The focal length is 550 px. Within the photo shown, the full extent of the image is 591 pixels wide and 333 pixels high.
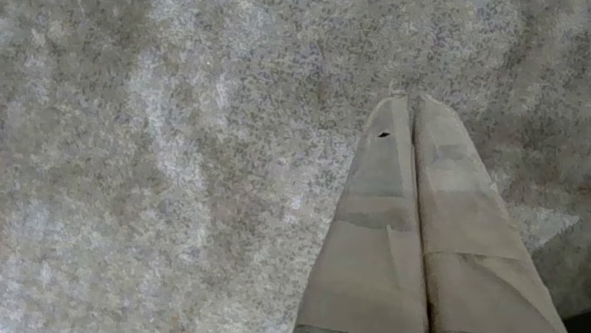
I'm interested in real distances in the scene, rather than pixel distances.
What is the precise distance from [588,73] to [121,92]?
416mm

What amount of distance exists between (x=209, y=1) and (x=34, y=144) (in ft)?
0.709

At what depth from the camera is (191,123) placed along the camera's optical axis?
50.9 cm

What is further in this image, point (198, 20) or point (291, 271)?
point (291, 271)

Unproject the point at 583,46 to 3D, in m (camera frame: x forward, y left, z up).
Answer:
(0.442, -0.248, 0.103)

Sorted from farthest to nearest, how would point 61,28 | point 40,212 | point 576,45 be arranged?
point 40,212 → point 61,28 → point 576,45

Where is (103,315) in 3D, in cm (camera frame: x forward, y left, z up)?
(58.3, 19.2, -14.9)

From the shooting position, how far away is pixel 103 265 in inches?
22.25

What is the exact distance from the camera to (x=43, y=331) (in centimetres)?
59.9

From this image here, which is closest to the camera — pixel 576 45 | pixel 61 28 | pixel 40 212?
pixel 576 45

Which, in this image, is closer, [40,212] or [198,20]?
[198,20]

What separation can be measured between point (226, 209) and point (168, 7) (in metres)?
0.190

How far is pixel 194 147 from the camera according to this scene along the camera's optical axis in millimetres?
516

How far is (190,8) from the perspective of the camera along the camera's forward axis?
18.87 inches

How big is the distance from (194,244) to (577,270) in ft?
1.215

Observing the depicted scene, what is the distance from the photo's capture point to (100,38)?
49.8cm

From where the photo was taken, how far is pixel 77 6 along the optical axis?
492 mm

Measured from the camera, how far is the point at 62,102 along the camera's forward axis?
520mm

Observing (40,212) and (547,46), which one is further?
(40,212)

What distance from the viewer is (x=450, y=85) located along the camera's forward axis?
1.535 feet

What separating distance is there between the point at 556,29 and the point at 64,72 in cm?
43.6

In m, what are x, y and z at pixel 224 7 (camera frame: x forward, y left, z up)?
(0.475, 0.061, 0.138)

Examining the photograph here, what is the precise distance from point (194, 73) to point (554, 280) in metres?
0.391
